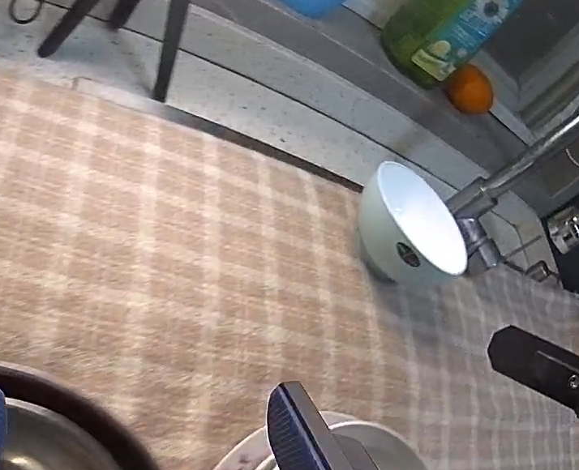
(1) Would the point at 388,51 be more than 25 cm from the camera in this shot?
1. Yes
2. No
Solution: 1.
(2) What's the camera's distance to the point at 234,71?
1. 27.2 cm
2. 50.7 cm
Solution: 2.
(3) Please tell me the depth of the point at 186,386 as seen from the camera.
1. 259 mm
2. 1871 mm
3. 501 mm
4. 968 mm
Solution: 1.
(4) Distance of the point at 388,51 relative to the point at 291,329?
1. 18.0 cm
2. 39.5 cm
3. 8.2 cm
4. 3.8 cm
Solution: 2.
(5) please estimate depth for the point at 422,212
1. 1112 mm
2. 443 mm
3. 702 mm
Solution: 2.
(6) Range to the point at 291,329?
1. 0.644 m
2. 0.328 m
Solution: 2.
